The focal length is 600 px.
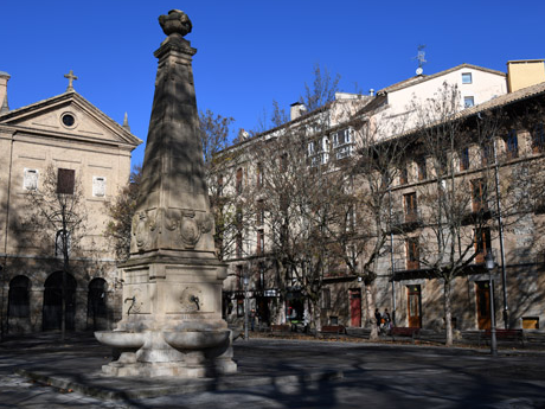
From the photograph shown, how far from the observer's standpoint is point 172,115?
12.6 meters

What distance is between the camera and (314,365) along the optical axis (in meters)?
13.7

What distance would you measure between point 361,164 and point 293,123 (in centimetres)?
512

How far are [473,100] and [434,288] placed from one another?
1660 centimetres

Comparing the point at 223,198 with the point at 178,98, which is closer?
the point at 178,98

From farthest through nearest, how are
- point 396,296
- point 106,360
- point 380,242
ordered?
point 396,296 > point 380,242 > point 106,360

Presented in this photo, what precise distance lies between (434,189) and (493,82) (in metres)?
14.8

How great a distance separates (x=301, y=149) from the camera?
102ft

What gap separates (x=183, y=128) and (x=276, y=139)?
20.0m

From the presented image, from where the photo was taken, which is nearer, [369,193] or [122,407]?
[122,407]

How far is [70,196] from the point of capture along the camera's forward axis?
40.2 metres

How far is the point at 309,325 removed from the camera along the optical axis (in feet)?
112

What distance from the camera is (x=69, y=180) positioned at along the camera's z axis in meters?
41.4

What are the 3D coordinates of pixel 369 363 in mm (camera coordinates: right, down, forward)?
(2476, 4078, 15396)

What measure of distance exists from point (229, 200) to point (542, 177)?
56.6ft

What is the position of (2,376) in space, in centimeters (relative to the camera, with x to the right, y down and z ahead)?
(-587, 374, 1274)

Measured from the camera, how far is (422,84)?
42.4m

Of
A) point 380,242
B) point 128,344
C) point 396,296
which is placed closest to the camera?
point 128,344

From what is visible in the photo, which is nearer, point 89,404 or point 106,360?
point 89,404

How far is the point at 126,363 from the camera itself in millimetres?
11455

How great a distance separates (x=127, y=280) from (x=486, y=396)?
23.8 feet

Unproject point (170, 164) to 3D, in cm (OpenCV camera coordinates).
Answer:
(-213, -84, 1227)

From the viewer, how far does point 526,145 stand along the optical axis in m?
31.3
